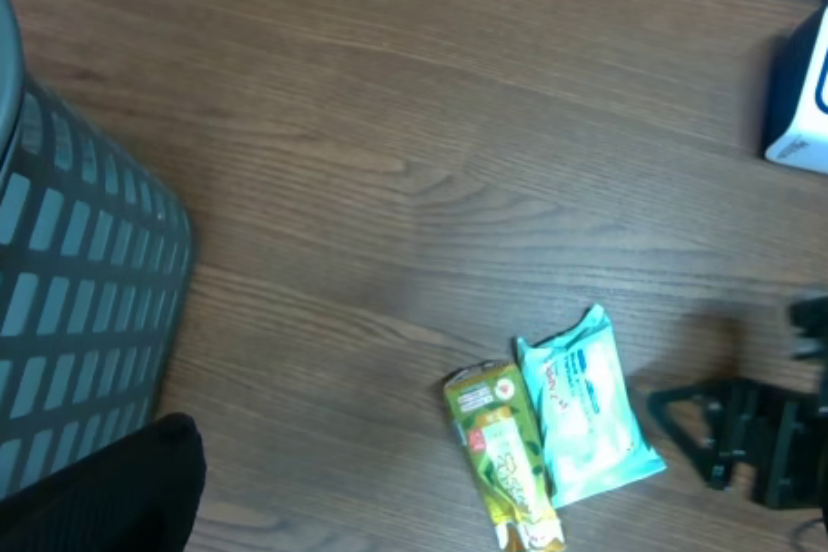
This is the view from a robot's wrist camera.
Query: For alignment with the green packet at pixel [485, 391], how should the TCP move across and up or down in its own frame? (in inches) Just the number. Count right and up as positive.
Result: (-0.5, -8.1)
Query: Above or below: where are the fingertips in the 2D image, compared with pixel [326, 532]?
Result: above
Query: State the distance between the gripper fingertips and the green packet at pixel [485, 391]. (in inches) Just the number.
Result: 12.9
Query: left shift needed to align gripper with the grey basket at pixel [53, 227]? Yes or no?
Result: yes
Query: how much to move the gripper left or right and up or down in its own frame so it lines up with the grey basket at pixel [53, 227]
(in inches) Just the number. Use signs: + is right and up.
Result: (-7.5, -1.3)
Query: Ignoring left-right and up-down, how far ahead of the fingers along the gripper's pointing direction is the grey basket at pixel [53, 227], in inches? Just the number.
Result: 6.1
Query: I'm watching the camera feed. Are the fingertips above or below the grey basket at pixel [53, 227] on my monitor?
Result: below
